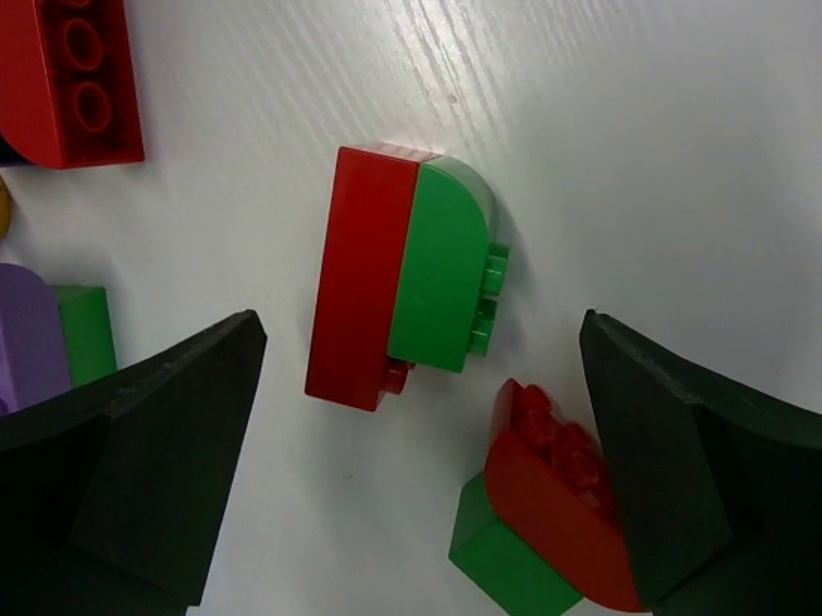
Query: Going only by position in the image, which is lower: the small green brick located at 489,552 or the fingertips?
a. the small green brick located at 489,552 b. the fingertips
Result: a. the small green brick located at 489,552
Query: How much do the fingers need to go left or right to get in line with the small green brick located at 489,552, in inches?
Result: Right 0.7 inches.
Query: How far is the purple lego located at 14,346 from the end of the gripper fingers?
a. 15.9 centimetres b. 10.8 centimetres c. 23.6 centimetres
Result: b. 10.8 centimetres
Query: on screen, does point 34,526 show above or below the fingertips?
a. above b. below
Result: b. below
